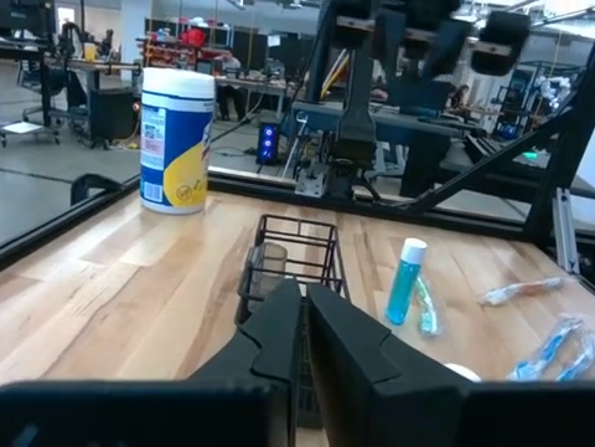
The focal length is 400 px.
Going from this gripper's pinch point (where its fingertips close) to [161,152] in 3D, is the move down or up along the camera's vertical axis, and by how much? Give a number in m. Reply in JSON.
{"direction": "up", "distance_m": 0.128}

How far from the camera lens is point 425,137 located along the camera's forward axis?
109.0 centimetres

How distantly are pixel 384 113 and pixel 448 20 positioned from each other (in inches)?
32.38

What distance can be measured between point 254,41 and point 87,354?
4.202 m

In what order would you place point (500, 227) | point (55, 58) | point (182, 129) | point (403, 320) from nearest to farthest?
point (403, 320), point (182, 129), point (500, 227), point (55, 58)

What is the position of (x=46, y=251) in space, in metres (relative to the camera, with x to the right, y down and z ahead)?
(-0.302, 0.034, 0.458)

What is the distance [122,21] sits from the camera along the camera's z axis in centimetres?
398.5

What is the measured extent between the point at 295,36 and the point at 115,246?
3.943 meters

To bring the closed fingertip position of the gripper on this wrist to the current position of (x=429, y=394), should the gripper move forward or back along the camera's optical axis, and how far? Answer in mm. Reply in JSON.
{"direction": "back", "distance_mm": 66}

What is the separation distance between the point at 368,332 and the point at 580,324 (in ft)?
1.821

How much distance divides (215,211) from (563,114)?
61.0 centimetres

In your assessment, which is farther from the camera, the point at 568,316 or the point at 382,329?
the point at 568,316

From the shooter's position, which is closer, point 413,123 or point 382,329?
point 382,329

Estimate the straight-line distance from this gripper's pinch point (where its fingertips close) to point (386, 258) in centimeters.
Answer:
51.5

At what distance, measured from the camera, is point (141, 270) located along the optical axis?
458 mm

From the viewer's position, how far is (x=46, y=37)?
344.2 cm

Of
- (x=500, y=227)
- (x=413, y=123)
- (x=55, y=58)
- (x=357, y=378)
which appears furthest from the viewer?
(x=55, y=58)

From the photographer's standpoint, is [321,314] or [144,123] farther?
[144,123]

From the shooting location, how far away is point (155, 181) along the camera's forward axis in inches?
23.99

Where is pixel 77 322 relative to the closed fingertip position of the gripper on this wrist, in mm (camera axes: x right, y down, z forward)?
(-207, 72, 248)

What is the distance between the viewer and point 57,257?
0.450 meters

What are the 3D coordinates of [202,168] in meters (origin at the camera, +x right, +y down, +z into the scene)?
(-0.152, -0.088, 0.633)

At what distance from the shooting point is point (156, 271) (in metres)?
0.461

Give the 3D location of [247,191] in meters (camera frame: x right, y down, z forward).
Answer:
(-0.097, -0.060, 0.765)

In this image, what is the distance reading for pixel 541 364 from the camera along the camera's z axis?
422 mm

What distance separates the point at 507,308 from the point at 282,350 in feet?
1.771

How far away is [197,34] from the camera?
155.43 inches
